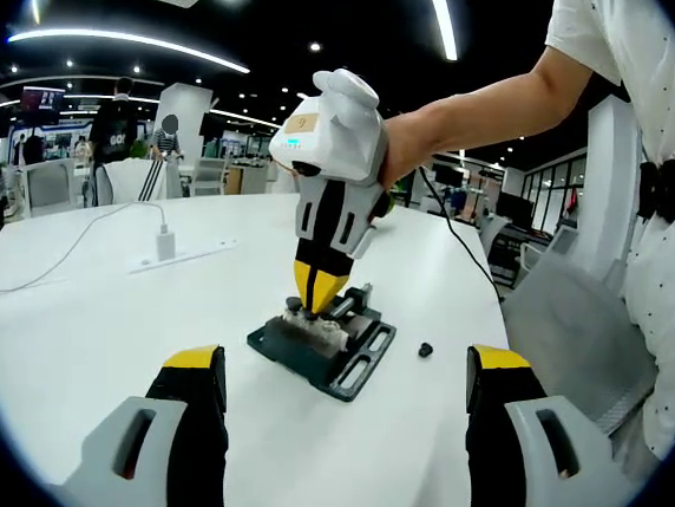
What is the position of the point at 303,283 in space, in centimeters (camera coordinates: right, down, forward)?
(-3.2, 2.8, 23.6)

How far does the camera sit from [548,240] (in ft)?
7.148

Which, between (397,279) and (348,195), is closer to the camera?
(348,195)

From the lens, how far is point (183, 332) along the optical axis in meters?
0.243

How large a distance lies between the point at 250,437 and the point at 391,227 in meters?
1.015

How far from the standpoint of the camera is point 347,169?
167 mm

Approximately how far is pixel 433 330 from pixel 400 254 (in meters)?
0.376

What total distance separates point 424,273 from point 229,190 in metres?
5.294

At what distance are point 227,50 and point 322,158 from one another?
4999mm

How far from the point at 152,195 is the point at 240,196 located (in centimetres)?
47.0

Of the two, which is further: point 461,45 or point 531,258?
point 461,45

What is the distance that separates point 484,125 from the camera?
18.6cm

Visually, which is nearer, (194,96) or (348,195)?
(348,195)

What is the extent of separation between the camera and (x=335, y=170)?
0.169 m

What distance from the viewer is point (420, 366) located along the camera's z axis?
0.269m

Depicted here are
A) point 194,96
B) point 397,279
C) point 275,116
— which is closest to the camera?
point 397,279

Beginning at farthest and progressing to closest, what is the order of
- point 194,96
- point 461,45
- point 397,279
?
point 194,96 > point 461,45 > point 397,279

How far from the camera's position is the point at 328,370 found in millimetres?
211

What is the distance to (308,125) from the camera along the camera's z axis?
145 millimetres

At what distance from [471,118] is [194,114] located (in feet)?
21.552

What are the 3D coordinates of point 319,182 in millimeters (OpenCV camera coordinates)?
(-16, -63, 216)

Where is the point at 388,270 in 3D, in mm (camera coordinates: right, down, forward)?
(119, 38, 570)

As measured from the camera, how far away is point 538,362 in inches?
9.56
